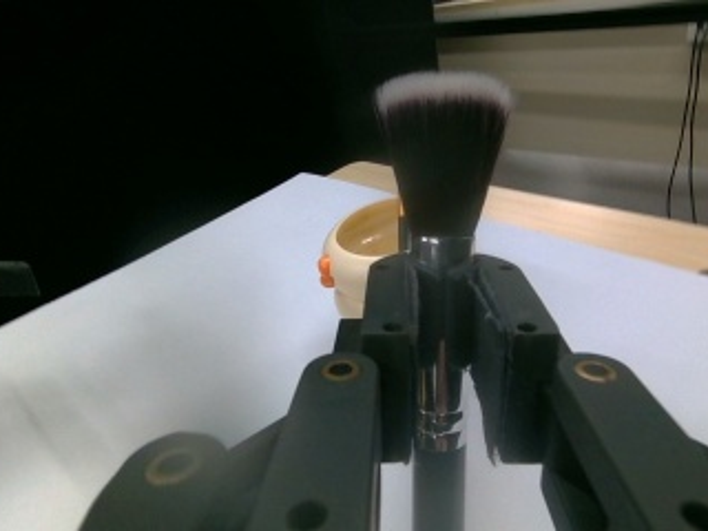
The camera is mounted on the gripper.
**Question:** what depth is the brush located at (441,142) at
**Answer:** 8.1 centimetres

**Question:** what depth is the spot at (479,127) at
**Answer:** 8.0 centimetres

**Question:** what depth is the spot at (536,105) at
**Answer:** 153.4 centimetres

